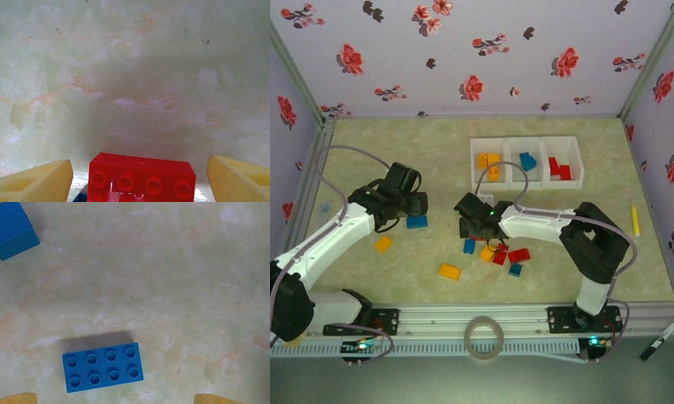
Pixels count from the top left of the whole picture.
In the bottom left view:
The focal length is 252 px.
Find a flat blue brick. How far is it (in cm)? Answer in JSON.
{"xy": [103, 367], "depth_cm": 20.6}
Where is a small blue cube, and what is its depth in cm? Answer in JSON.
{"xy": [5, 227], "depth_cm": 20.1}
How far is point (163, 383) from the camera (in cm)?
22.8
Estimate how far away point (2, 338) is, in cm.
22.2
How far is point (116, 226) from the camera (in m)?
0.241
